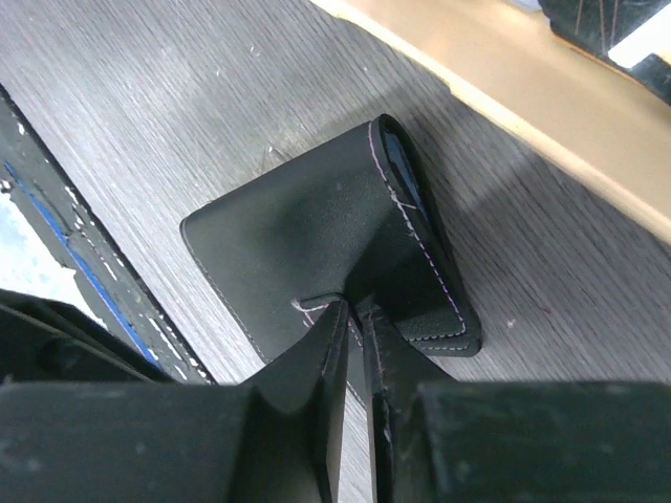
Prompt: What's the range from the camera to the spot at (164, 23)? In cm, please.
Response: Roughly 17.9 cm

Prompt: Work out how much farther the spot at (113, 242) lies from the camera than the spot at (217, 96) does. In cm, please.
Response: Roughly 12.9 cm

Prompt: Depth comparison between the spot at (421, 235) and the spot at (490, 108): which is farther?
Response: The spot at (421, 235)

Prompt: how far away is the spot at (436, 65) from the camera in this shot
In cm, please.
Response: Roughly 7.2 cm

